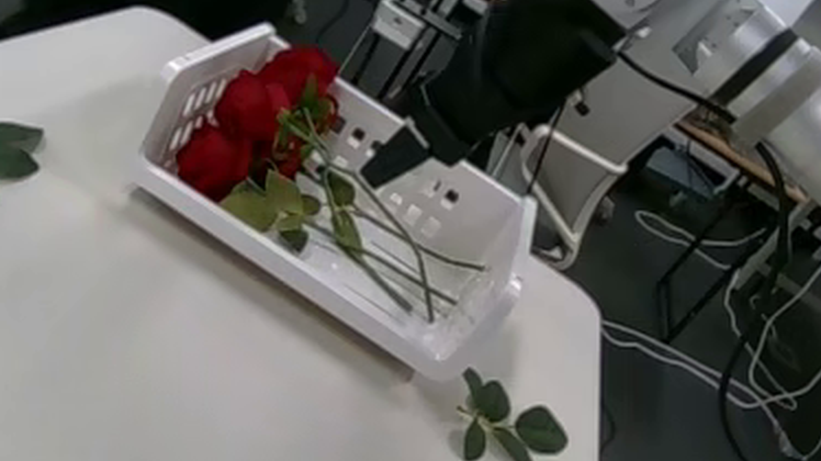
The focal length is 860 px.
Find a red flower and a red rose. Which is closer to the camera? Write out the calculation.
Red flower: pixel (293, 71), depth ≈ 86.9 cm
Red rose: pixel (211, 163), depth ≈ 78.5 cm
Depths: 78.5 < 86.9
Closer: red rose
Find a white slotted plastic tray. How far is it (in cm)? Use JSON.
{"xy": [462, 214], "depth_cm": 96.0}
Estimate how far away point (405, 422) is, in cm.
71.6
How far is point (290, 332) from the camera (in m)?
0.737
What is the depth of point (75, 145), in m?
0.798
